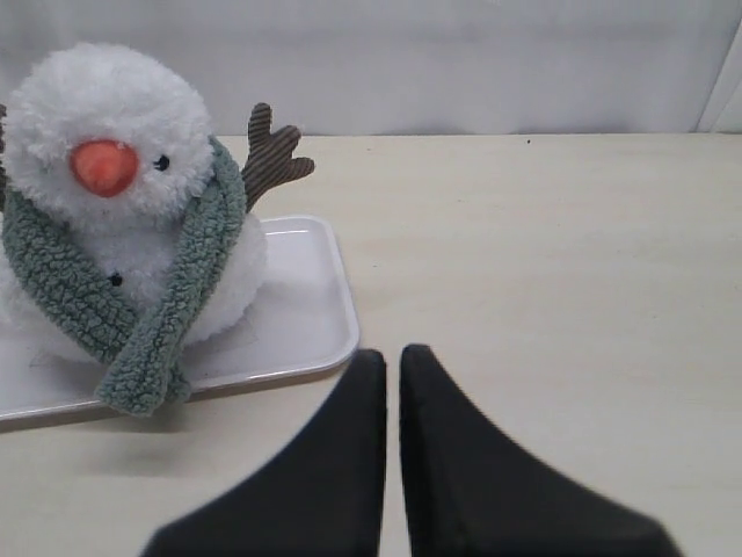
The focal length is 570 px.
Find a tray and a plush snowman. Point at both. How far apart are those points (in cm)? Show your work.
Tray: pixel (303, 315), depth: about 42.1 cm
Plush snowman: pixel (110, 139), depth: about 28.5 cm
Offset in the image plane: about 12.8 cm
Depth offset = 42.1 - 28.5 = 13.6 cm
Straight-line distance = sqrt(offset in the image plane^2 + depth offset^2) = sqrt(12.8^2 + 13.6^2) = 18.7 cm
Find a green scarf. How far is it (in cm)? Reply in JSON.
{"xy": [175, 315], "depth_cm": 29.8}
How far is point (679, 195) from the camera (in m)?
0.572
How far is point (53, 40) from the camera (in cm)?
65.4
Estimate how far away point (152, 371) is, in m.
0.294
